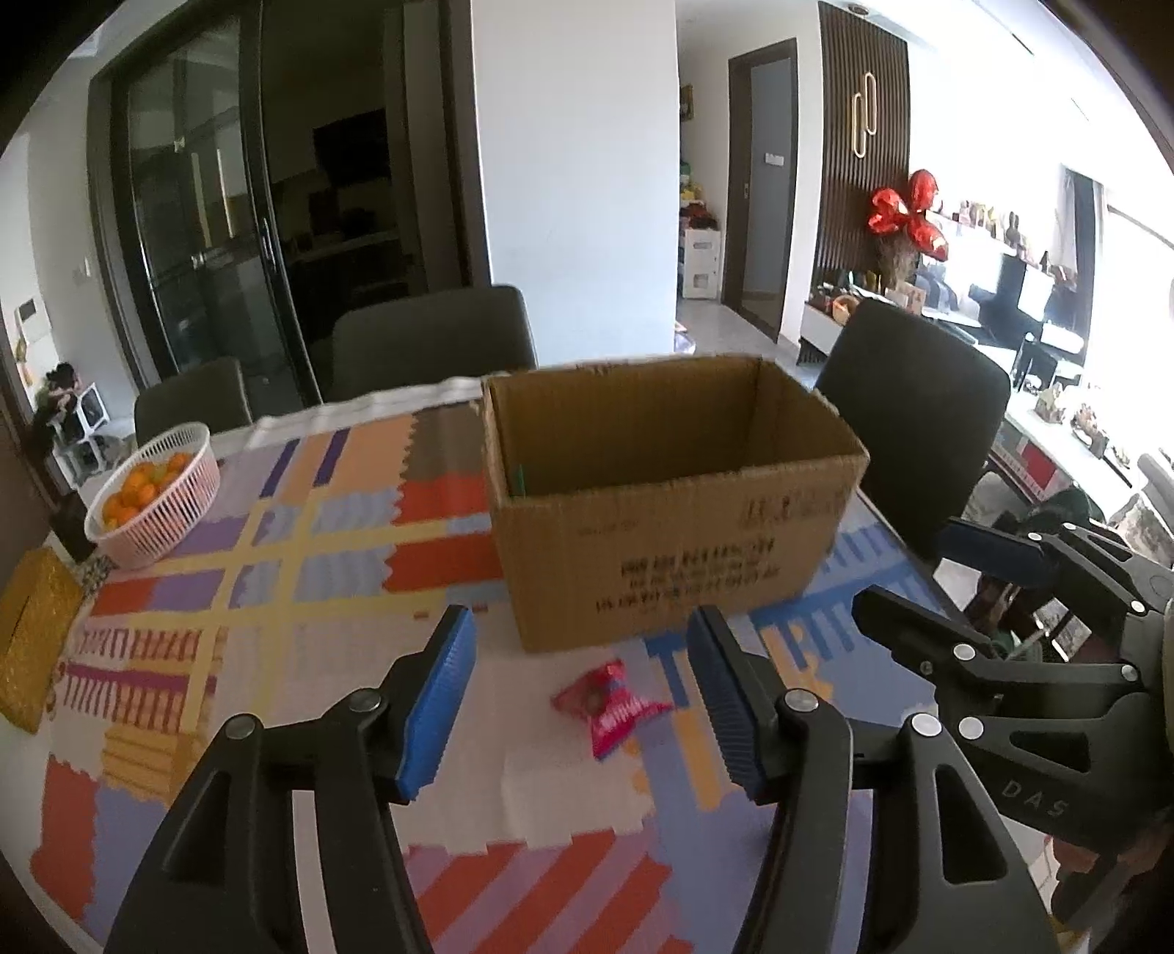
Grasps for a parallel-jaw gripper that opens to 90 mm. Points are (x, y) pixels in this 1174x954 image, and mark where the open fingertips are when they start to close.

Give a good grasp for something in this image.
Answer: [[558, 744], [656, 688]]

